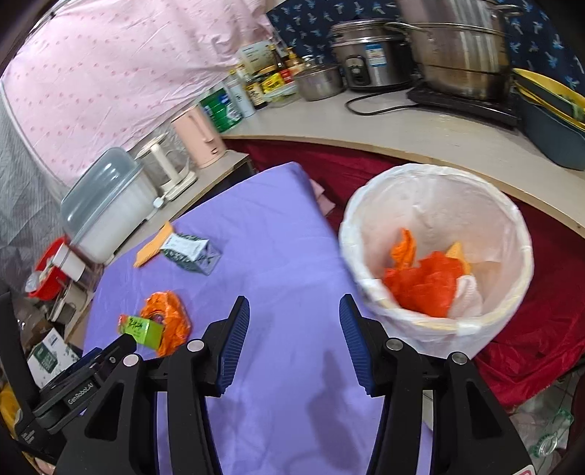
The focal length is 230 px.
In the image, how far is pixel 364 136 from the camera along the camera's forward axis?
1.334 feet

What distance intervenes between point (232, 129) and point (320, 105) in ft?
1.29

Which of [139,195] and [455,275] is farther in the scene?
[139,195]

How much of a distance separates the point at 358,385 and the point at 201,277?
11.50 inches

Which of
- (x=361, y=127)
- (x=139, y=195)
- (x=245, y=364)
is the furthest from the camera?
(x=139, y=195)

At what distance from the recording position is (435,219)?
34.4 cm

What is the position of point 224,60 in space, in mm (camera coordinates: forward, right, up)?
(834, -336, 874)

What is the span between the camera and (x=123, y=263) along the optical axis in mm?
512

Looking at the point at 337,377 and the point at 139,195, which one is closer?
the point at 337,377

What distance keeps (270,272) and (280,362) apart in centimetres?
12.8

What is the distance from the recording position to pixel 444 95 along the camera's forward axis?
350 millimetres

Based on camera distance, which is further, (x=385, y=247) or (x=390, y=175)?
(x=385, y=247)

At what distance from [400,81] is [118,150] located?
99.0 cm

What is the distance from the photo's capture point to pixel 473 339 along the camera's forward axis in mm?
149

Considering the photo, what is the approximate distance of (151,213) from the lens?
72.2 centimetres

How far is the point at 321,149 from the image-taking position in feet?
1.90

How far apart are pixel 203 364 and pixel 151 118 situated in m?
1.03

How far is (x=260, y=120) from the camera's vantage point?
30.46 inches

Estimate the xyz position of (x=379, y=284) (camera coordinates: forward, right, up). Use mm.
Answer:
(217, 88, -47)

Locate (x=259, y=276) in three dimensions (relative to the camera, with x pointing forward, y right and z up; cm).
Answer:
(31.7, -4.7, -5.5)

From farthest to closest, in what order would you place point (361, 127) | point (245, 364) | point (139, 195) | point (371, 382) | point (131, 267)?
point (139, 195)
point (131, 267)
point (361, 127)
point (245, 364)
point (371, 382)

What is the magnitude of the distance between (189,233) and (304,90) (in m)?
0.63

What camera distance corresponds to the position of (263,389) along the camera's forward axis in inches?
8.13
